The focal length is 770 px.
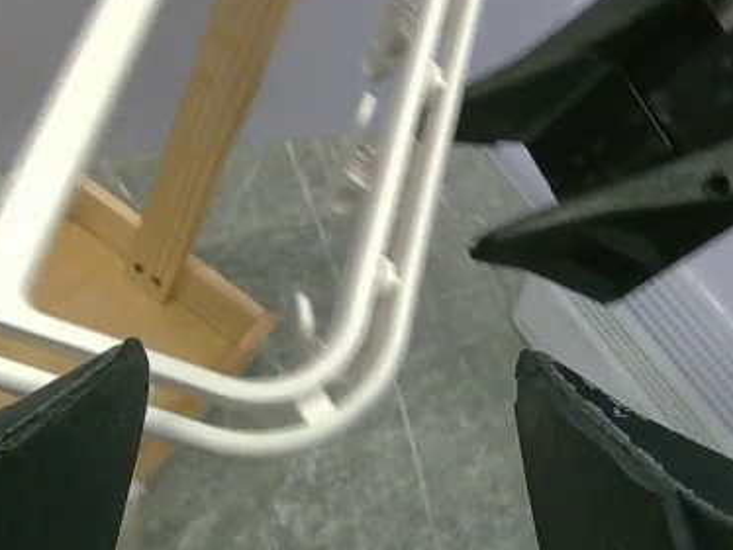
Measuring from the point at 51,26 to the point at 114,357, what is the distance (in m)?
0.61

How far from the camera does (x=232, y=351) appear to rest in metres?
0.65

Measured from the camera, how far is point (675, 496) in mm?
79

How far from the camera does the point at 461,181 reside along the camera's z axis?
3.501 feet

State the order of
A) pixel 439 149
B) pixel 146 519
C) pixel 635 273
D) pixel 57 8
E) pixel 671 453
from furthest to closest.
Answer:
1. pixel 57 8
2. pixel 146 519
3. pixel 635 273
4. pixel 439 149
5. pixel 671 453

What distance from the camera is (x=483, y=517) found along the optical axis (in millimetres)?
718

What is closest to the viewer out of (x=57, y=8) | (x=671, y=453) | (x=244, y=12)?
(x=671, y=453)

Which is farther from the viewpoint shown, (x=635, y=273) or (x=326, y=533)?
(x=326, y=533)

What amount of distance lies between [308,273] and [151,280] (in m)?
0.19

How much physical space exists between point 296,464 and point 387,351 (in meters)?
0.49

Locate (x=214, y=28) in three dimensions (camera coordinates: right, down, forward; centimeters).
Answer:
(-10.3, -16.8, 51.9)

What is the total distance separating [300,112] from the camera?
93.3cm

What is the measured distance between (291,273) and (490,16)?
17.59 inches

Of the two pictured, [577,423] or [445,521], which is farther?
[445,521]

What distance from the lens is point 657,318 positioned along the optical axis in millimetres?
995

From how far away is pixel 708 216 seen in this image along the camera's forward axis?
25.7 centimetres

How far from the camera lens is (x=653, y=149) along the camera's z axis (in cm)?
28.5

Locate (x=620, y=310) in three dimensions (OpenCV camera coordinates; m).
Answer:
(0.336, 0.047, 1.017)

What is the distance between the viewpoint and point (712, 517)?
71 millimetres

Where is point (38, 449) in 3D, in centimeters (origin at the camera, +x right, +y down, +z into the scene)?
(-4.3, 2.3, 9.9)

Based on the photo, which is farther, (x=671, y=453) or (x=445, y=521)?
(x=445, y=521)

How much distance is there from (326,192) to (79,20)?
1.151 ft

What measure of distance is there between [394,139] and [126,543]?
1.451 feet
